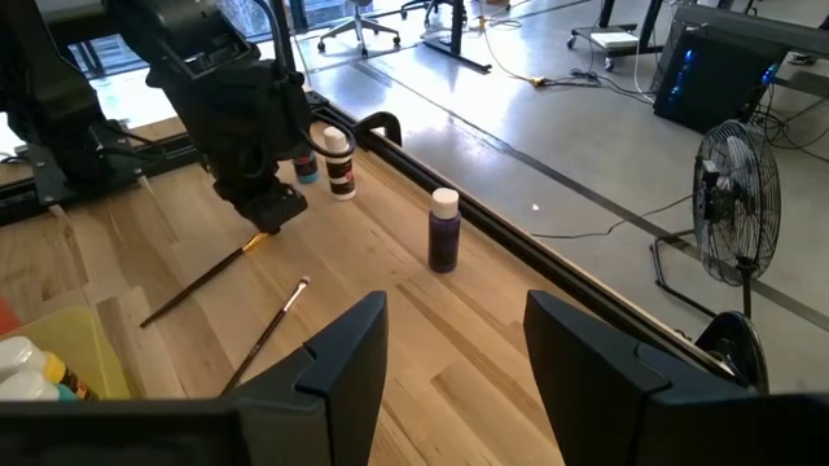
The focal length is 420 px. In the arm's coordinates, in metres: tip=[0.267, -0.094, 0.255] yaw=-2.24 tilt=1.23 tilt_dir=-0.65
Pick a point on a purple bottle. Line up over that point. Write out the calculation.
Purple bottle: at (443, 231)
Going straight down, the gripper lands: below the image
Error right in the image ≈ 0.001 m
Error up in the image ≈ 0.268 m
Image right, in the arm's axes = (cos(yaw), sin(yaw)) = (cos(-2.24), sin(-2.24)) = (-0.620, -0.784)
Image up, in the arm's axes = (-sin(yaw), cos(yaw)) = (0.784, -0.620)
Move = error right × image right + error up × image up = 0.001 × (-0.620, -0.784) + 0.268 × (0.784, -0.620) = (0.209, -0.167) m
New position = tip + move = (0.267, -0.094) + (0.209, -0.167) = (0.476, -0.261) m
Length of the move = √(0.209² + (-0.167)²) = 0.268 m
Lined up before the move (within 0.02 m)? 0.268 ≥ 0.02, so no
